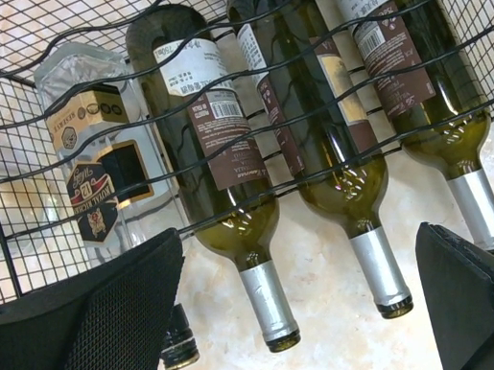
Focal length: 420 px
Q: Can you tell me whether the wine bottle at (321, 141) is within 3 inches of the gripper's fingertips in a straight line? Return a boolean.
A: False
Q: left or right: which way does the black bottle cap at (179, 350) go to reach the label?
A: Left.
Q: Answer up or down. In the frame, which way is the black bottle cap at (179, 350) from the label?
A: Down.
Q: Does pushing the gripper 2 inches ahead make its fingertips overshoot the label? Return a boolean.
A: False
